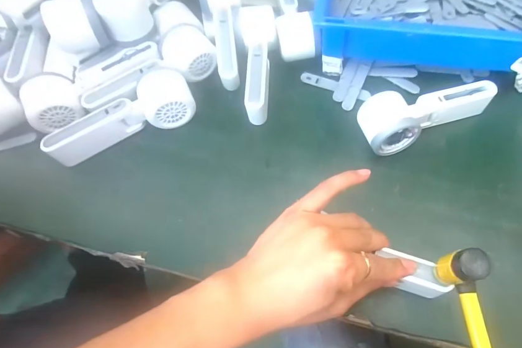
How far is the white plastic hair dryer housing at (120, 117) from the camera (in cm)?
42.9
